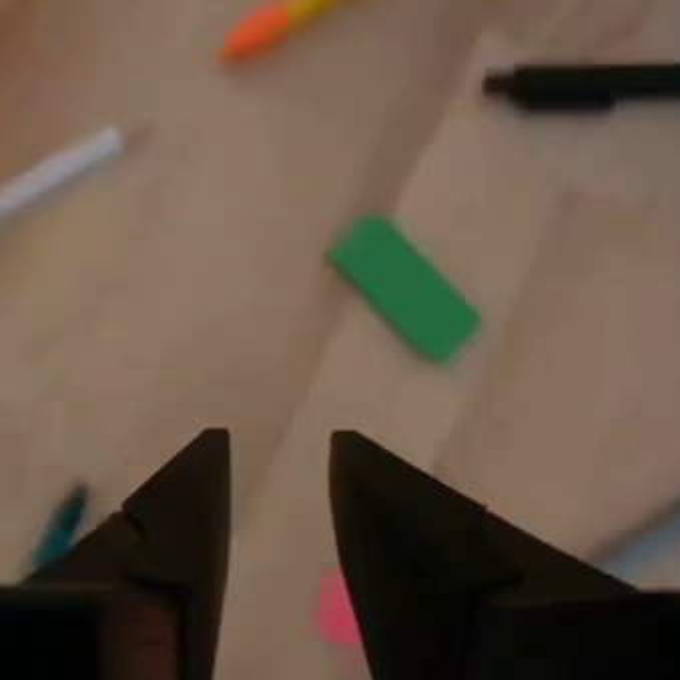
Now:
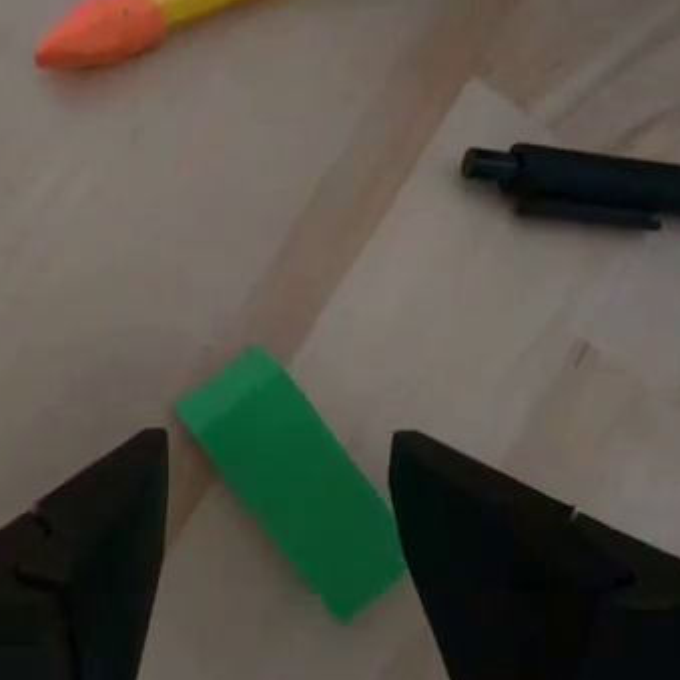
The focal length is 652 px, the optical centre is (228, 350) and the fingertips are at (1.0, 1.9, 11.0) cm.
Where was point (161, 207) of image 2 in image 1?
[299, 139]
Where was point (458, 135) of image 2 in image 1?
[478, 66]
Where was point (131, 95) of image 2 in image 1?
[275, 69]
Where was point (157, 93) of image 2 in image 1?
[290, 66]
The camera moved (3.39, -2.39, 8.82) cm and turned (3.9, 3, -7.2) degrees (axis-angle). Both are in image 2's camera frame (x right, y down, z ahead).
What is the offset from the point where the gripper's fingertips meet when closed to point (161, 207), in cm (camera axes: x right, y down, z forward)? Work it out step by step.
In image 1: (299, 139)
Lens distortion: small
Corrected for the turn = (299, 139) rotated by (-3.9, -3, 7.2) degrees = (286, 196)
Shift in x = 286 - 161 = 125 px
Pixels from centre = 286 - 228 = 58 px
Depth = (focal length × move right - pixels from centre × move ahead) / shift = (652 × 3.39 - 58 × 8.82) / 125 = (2210.28 - 511.56) / 125 = 1698.72 / 125 = 13.6 cm
Right of the camera = (x - centre x) × depth / focal length = (161 - 228) × 13.6 / 652 = -1.4 cm
Down from the camera = (y - centre y) × depth / focal length = (207 - 350) × 13.6 / 652 = -3.0 cm
From the fingertips = (right, down, depth) - fingertips = (-1.4, -3.0, 13.6) - (1.0, 1.9, 11.0) = (-2.4, -4.9, 2.6) cm
If I closed now, would that point be between the fingertips? no
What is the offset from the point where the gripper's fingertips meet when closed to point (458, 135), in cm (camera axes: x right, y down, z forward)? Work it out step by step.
In image 1: (478, 66)
Lens distortion: small, but the shift is too small to rely on once the turn is undone
Estimated depth ≈ 14.0 cm
Right of the camera = (x - centre x) × depth / focal length = (458 - 228) × 14.0 / 652 = 4.9 cm
Down from the camera = (y - centre y) × depth / focal length = (135 - 350) × 14.0 / 652 = -4.6 cm
From the fingertips = (right, down, depth) - fingertips = (4.9, -4.6, 14.0) - (1.0, 1.9, 11.0) = (3.9, -6.5, 3.0) cm
If I closed now, would that point be between the fingertips? no
